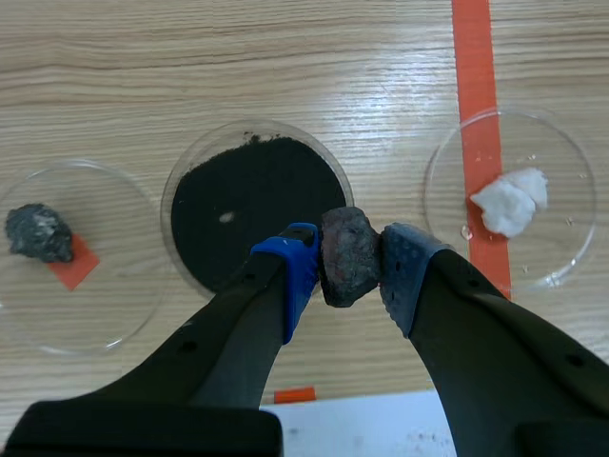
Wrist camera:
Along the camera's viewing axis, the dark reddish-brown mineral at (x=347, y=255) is 13.5 cm out.
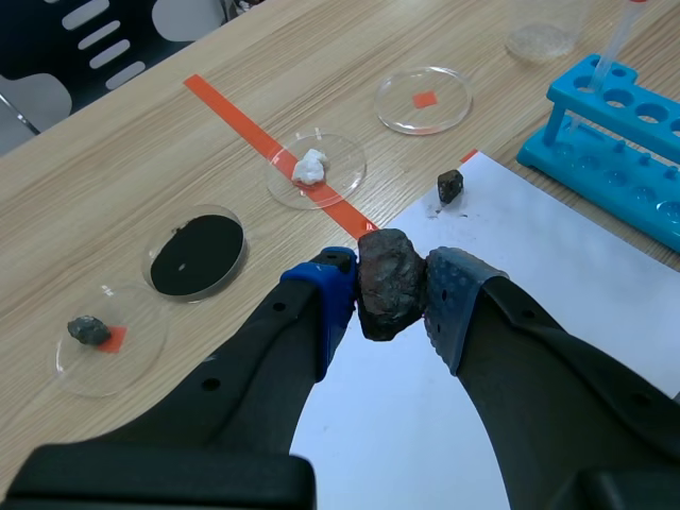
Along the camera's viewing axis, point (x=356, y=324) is 29.8 cm out.
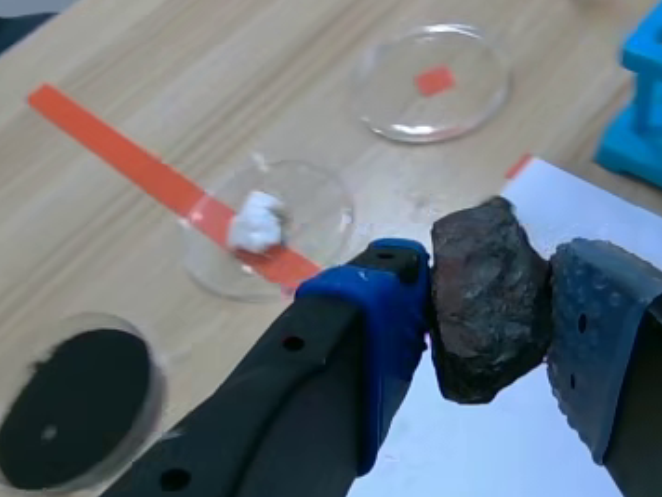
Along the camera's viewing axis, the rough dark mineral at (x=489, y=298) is 13.1 cm out.
